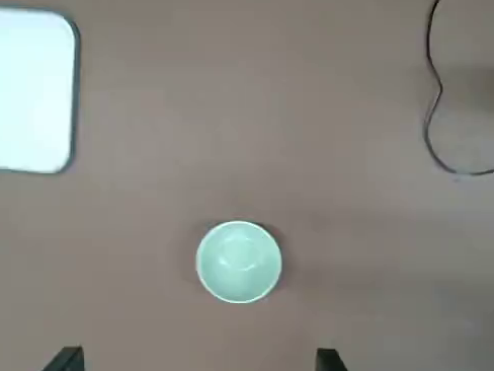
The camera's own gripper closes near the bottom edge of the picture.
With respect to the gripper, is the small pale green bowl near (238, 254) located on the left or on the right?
right
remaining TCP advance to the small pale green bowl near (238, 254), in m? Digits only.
0.444
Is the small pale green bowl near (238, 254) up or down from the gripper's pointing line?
down
